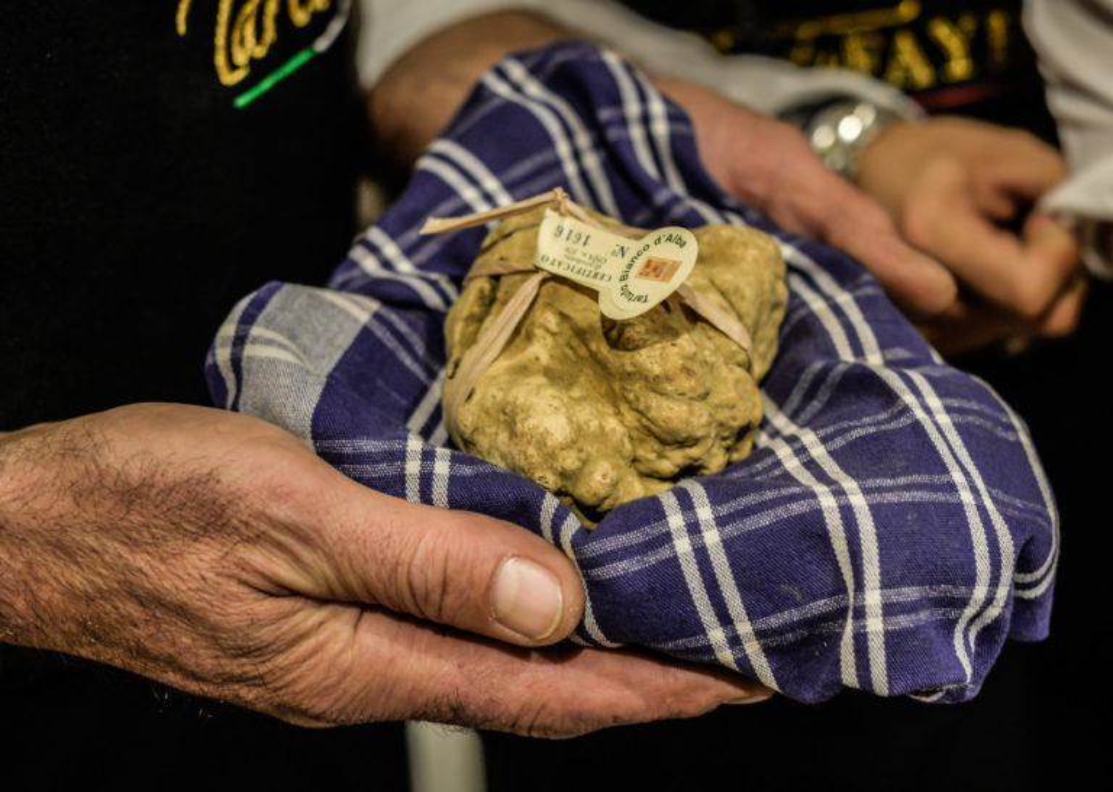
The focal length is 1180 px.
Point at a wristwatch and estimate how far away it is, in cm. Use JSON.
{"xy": [847, 132], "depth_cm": 41.7}
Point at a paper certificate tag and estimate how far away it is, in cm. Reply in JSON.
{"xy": [616, 262], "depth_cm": 26.7}
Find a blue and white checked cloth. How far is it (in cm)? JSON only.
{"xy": [723, 553], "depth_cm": 25.2}
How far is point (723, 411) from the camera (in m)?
0.270
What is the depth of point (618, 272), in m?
0.265
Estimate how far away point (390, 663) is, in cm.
26.6
